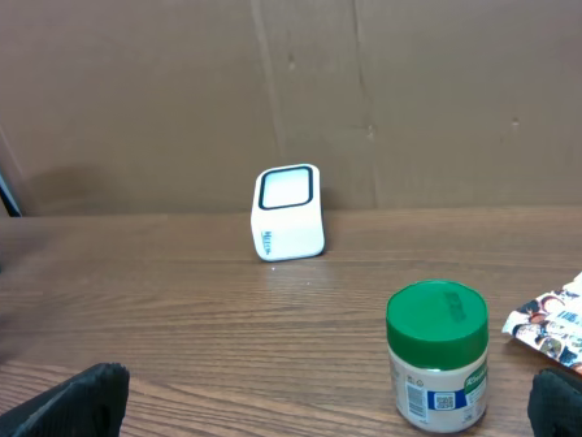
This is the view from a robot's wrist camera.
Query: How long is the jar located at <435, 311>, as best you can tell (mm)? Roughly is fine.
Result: 101 millimetres
